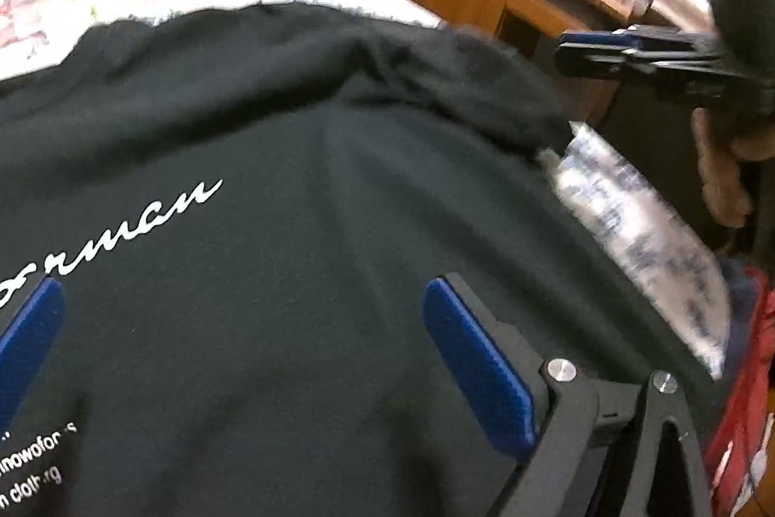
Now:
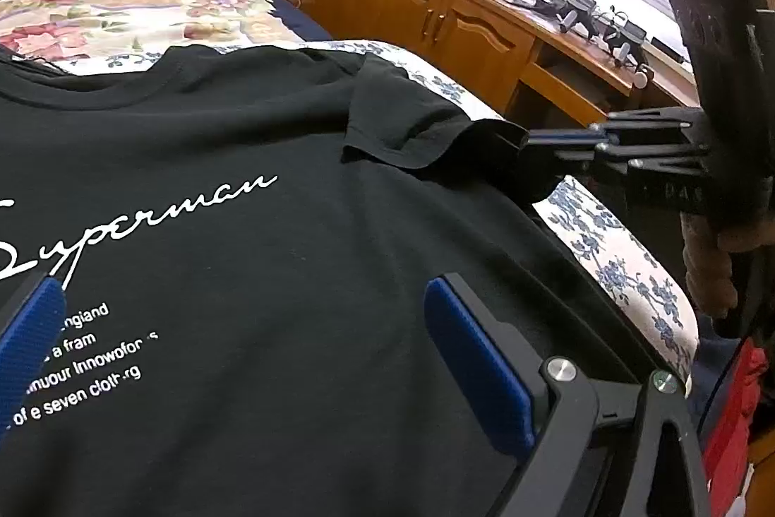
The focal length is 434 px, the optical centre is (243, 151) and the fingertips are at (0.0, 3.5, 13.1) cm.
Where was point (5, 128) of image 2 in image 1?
out of view
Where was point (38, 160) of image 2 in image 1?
out of view
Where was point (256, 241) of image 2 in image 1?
[200, 275]
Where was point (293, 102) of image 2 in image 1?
[243, 75]
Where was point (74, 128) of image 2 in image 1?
out of view
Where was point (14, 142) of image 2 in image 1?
out of view
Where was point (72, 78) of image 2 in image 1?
out of view
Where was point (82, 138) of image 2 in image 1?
out of view
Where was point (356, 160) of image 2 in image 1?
[324, 145]
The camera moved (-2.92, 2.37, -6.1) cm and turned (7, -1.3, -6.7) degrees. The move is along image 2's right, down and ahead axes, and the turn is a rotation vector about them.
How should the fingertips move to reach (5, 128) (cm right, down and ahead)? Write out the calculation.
In image 1: out of view, so can't triangulate
Depth ~ 22.8 cm
Right of the camera ~ -14.0 cm
Down from the camera ~ -1.4 cm
Offset = (right, down, depth) - fingertips = (-14.0, -1.4, 22.8) - (0.0, 3.5, 13.1) = (-14.0, -4.9, 9.7) cm
Between the fingers? no
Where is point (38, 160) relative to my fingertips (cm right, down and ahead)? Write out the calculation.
In image 1: out of view, so can't triangulate
Depth ~ 22.6 cm
Right of the camera ~ -11.6 cm
Down from the camera ~ 0.5 cm
Offset = (right, down, depth) - fingertips = (-11.6, 0.5, 22.6) - (0.0, 3.5, 13.1) = (-11.6, -3.0, 9.5) cm
Between the fingers? no
